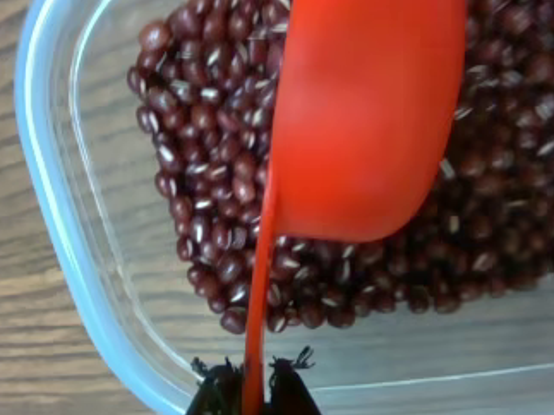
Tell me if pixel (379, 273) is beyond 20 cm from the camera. No.
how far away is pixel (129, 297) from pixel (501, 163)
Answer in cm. 13.6 cm.
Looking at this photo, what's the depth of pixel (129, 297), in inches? 8.1 in.
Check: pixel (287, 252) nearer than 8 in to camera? Yes.
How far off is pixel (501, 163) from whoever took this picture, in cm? 13.9 cm.
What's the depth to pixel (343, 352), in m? 0.194 m.
